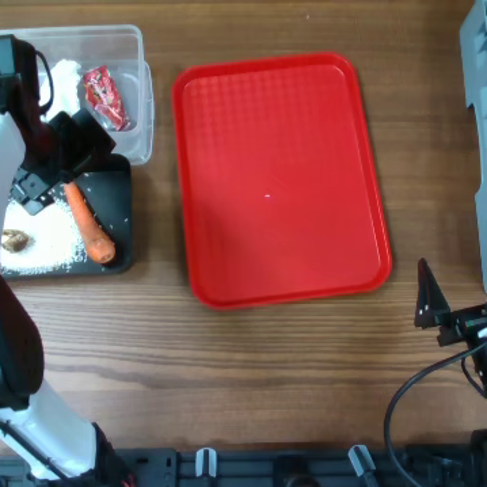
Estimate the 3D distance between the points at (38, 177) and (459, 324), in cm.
52.0
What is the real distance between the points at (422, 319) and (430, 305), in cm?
3.6
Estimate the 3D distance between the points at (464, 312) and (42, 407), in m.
0.442
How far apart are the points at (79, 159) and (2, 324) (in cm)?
34.5
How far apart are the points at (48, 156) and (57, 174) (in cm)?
4.1
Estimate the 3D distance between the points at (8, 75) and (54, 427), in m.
0.361
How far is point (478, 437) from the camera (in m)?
0.718
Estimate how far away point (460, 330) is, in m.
0.672
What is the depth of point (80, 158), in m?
0.754
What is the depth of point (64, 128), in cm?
76.1
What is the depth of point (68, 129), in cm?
76.0
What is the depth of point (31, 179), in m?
0.755
